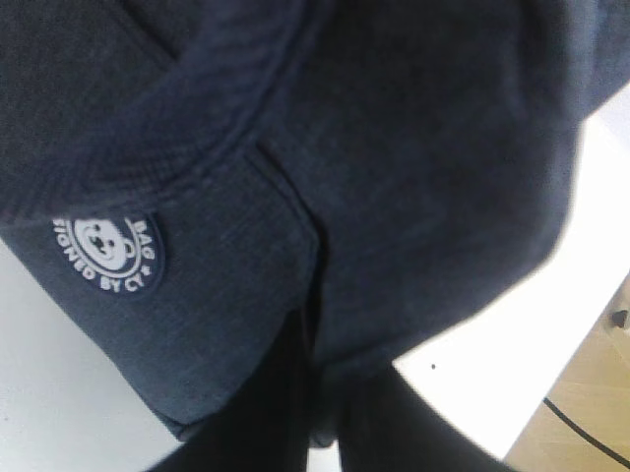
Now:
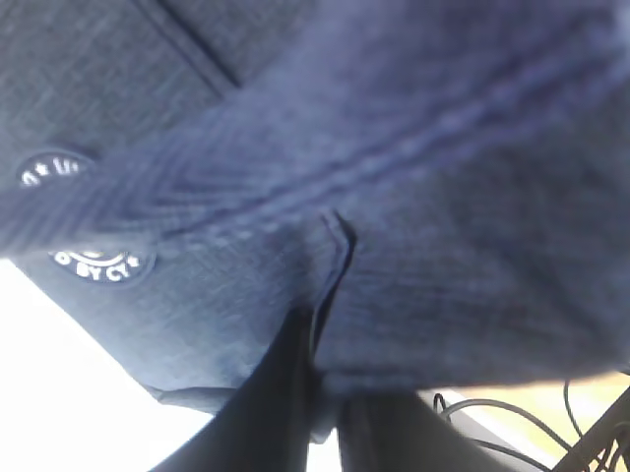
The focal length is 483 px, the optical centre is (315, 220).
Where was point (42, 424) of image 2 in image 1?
out of view
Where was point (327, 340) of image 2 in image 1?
on the gripper
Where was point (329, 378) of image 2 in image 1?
on the gripper
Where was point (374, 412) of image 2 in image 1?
on the gripper
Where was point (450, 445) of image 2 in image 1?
on the gripper
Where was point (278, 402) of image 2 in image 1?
on the gripper
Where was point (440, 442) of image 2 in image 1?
on the gripper
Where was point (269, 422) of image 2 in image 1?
on the gripper
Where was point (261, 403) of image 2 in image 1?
on the gripper
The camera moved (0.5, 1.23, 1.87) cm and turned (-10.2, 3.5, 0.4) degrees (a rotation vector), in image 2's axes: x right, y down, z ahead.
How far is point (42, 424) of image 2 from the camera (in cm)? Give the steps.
In image 1: out of view, so can't triangulate
Estimated depth ≈ 17.2 cm
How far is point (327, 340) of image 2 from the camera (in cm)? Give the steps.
In image 1: it moves with the camera, so can't triangulate
Estimated depth ≈ 9.7 cm
